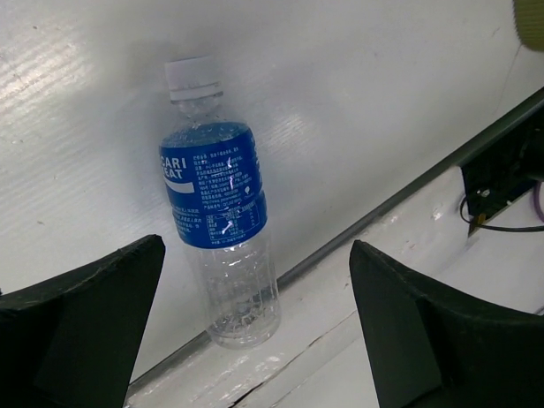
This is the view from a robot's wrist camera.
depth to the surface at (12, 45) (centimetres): 18.9
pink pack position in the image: no pink pack visible
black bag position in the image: not in this picture
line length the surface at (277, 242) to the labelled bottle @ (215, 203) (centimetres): 11.9
